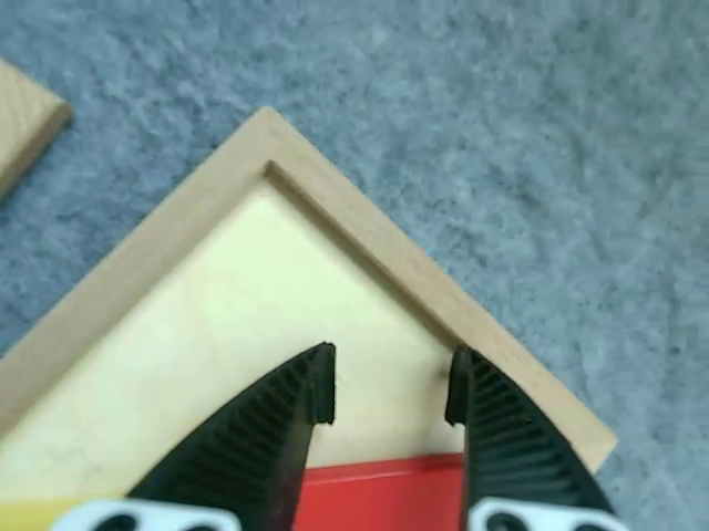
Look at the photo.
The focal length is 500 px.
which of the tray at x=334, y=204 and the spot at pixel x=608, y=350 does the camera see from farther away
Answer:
spot at pixel x=608, y=350
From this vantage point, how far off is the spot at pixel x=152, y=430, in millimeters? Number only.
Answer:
113
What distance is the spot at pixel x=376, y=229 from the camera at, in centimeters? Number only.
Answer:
11.8
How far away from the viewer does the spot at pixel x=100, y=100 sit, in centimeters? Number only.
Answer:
11.7
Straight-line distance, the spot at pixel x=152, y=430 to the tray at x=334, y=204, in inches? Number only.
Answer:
2.6
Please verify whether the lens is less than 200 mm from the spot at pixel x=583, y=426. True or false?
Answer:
True
